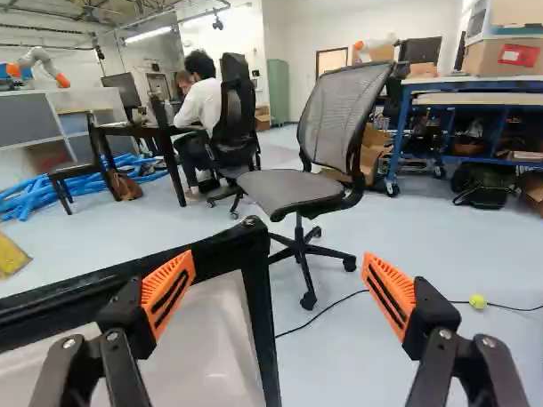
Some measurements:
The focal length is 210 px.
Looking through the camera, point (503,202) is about 5.5ft away.
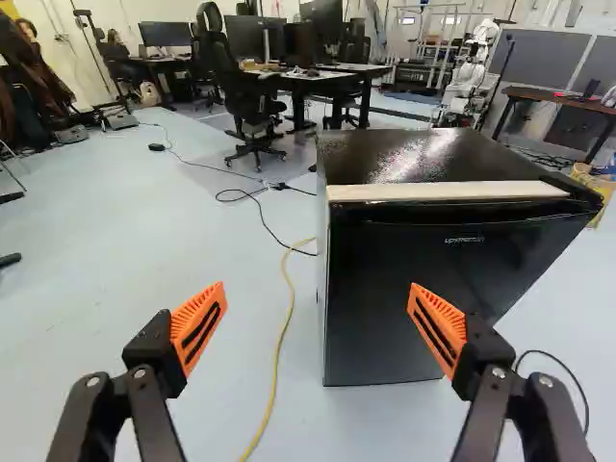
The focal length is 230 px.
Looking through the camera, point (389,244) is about 1.3ft away.
